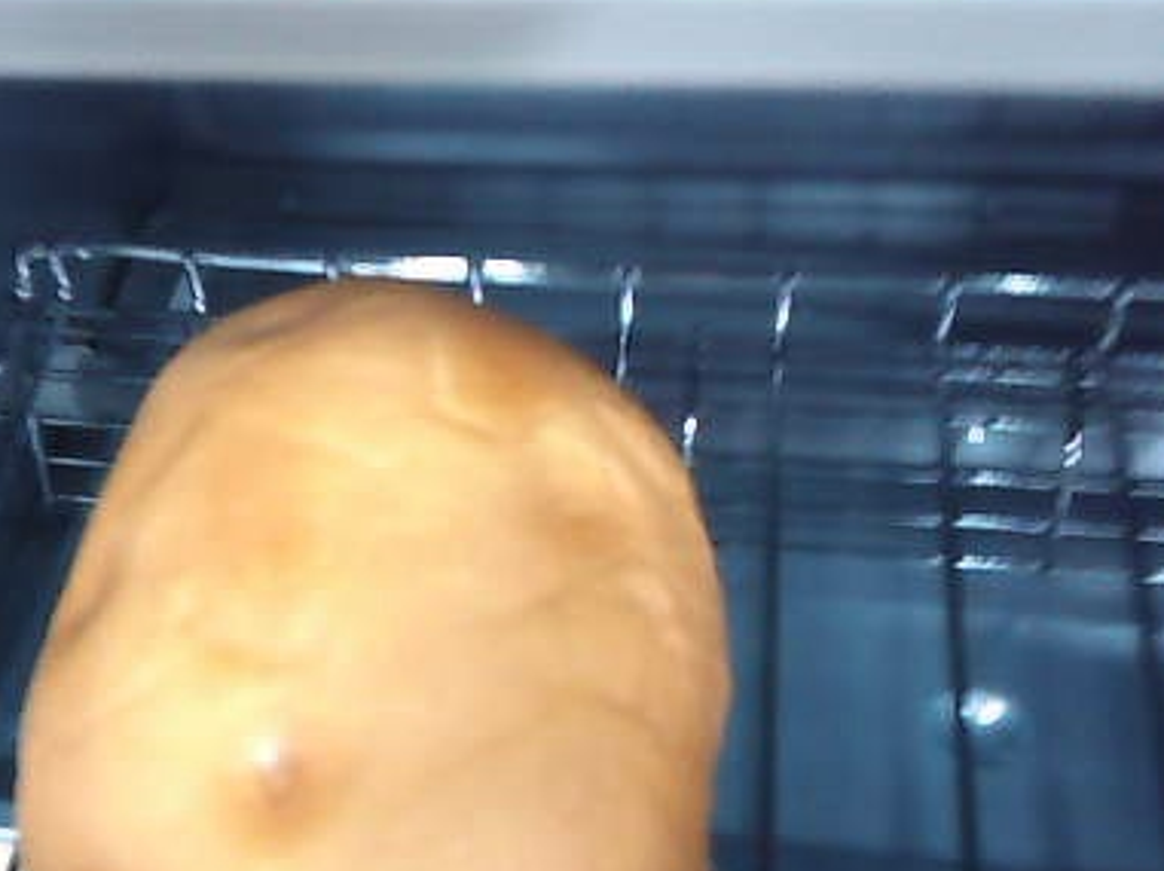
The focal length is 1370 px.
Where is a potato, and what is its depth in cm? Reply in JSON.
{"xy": [380, 698], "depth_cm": 9.3}
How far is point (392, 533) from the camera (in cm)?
9.6
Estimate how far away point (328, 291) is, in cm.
11.4
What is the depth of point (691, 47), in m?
0.071
